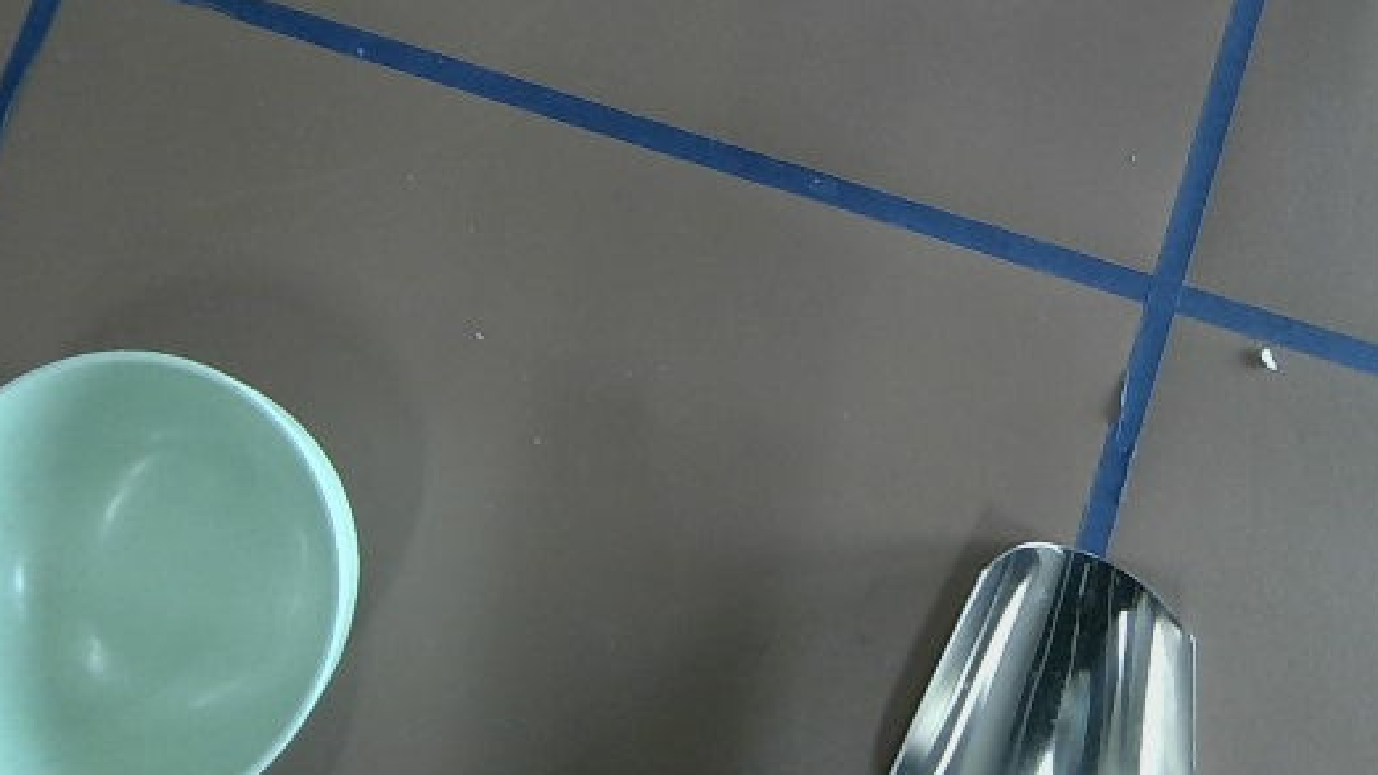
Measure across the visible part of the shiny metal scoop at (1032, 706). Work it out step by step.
Actual size ~ 8.7 cm
Edge pixels: (921, 706), (1191, 706)
Size in pixels = 1191 - 921 = 270 px
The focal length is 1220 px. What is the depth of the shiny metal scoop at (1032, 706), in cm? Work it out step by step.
Distance = focal length * actual size / size in pixels = 1220 * 8.7 / 270 = 39.3 cm
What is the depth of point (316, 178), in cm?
41.8
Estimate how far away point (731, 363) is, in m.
0.409
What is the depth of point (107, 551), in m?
0.398
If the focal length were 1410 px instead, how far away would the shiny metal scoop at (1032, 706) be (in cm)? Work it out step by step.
Distance = focal length * actual size / size in pixels = 1410 * 8.7 / 270 = 45.4 cm
